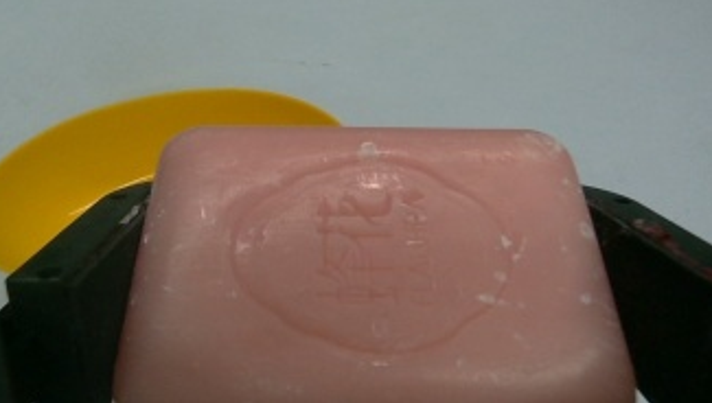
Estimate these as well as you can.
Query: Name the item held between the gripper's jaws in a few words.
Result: A bar of pink soap.
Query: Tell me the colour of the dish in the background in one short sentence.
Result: The dish is yellow.
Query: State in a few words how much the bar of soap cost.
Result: Can't tell from the photo.
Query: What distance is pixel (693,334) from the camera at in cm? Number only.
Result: 7.0
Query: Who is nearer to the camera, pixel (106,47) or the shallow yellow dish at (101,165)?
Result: shallow yellow dish at (101,165)
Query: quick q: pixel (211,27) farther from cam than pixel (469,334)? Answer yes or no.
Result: Yes
